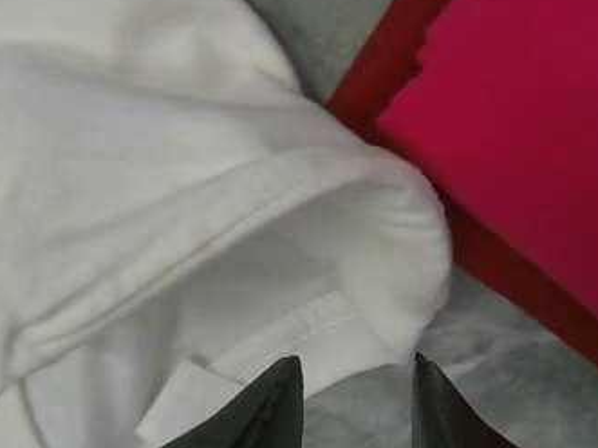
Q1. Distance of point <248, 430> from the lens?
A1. 4.0 in.

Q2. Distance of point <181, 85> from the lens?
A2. 7.8 in.

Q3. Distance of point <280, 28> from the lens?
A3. 7.7 in.

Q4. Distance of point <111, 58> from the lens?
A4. 8.0 in.

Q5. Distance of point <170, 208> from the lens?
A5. 5.7 in.

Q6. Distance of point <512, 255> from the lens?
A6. 7.2 in.

